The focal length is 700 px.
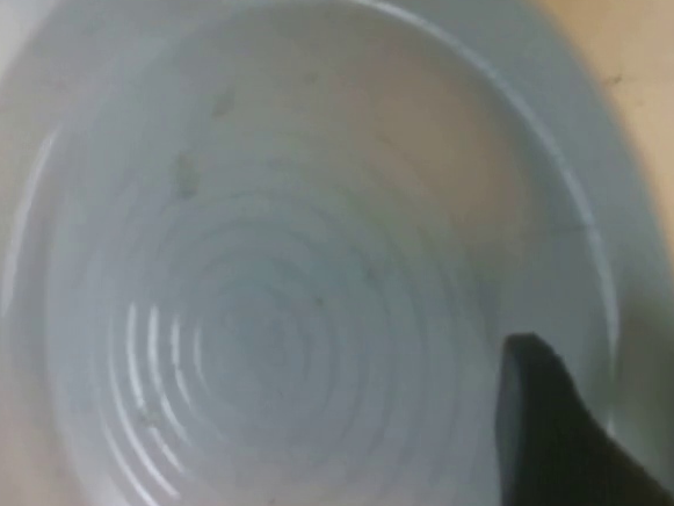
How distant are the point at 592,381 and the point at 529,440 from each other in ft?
0.240

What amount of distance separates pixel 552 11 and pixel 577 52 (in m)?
0.011

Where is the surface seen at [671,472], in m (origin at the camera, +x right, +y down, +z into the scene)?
(0.053, 0.035, 0.113)

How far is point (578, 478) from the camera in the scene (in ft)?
0.236

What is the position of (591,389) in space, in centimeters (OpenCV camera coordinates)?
(5.3, 2.9, 14.8)

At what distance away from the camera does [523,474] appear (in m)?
0.074

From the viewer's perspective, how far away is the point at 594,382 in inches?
5.82

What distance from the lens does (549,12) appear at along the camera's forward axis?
15.8 centimetres

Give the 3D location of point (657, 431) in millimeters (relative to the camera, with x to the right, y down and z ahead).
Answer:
(54, 30, 119)

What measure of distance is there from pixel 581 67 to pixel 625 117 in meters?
0.015

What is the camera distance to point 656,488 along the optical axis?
0.231 ft

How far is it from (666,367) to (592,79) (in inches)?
2.65

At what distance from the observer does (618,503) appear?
67mm

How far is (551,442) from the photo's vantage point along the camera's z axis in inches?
3.13

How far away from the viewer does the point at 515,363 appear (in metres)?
0.106

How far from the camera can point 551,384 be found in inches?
3.70
